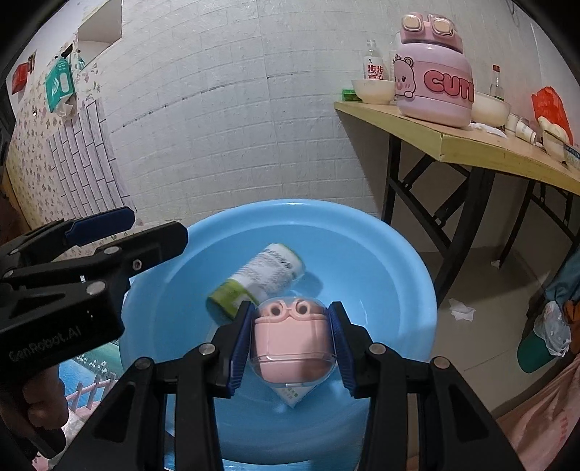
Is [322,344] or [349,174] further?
[349,174]

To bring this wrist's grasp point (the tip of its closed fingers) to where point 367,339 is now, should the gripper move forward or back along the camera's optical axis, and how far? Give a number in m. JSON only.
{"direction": "back", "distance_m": 0.048}

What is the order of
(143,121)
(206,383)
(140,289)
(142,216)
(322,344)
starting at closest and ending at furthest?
(206,383), (322,344), (140,289), (143,121), (142,216)

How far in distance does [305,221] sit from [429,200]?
75.6 cm

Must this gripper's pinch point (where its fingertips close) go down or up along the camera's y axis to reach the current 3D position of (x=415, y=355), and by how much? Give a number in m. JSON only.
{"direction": "down", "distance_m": 0.026}

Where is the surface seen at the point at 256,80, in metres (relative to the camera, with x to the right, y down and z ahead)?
(-0.107, -0.529, 0.544)

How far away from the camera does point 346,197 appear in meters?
0.80

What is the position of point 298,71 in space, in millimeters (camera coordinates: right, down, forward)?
(26, -546, 523)

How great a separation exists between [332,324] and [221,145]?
0.75 metres

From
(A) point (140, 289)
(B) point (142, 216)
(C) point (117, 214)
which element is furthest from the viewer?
(B) point (142, 216)

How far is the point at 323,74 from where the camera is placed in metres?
0.53

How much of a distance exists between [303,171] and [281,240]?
54.7cm

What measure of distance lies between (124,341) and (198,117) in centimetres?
74.4

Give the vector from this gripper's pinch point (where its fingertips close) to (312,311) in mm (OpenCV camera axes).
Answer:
(9, -6, -25)

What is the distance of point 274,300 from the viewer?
0.359 ft

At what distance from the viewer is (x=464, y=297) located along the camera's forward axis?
2.578ft

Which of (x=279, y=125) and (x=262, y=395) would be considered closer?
(x=262, y=395)

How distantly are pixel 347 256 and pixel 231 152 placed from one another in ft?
2.10

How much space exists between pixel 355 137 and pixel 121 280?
759mm

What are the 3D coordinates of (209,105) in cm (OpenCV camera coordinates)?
(-27.0, -47.6, 59.3)

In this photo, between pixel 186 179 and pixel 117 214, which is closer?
pixel 117 214

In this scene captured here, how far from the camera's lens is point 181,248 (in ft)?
0.36

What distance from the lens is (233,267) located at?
265mm

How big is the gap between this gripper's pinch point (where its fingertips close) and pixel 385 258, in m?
0.11

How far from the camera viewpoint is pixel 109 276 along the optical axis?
60mm

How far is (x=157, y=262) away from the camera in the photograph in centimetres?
9.4

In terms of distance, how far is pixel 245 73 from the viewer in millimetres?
526
